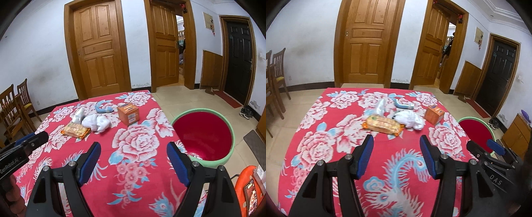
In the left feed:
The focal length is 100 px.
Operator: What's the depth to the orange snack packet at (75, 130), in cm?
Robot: 26.0 cm
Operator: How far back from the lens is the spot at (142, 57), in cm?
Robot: 141.2 cm
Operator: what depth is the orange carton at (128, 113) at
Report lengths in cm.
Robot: 26.7 cm
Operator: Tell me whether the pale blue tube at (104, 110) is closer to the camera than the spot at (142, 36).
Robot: Yes
